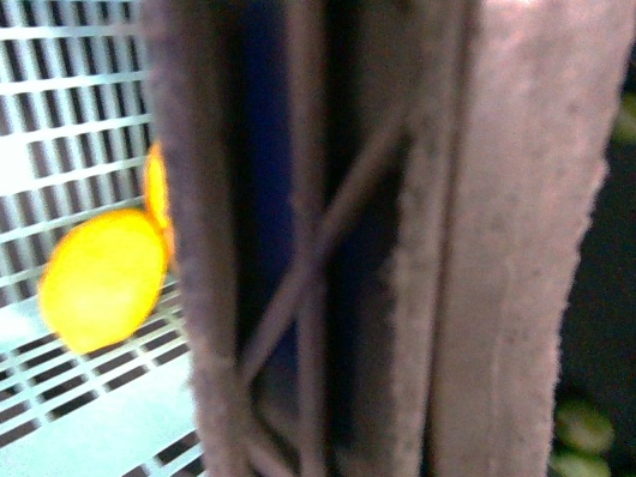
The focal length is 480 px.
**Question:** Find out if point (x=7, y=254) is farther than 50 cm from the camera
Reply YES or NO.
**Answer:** NO

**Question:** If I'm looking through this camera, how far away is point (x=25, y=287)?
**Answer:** 27.9 cm

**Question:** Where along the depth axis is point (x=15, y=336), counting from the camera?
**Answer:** 27.4 cm

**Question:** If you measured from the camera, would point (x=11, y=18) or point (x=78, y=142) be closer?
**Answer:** Point (x=11, y=18)

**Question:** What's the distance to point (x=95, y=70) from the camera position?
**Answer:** 26.7 cm

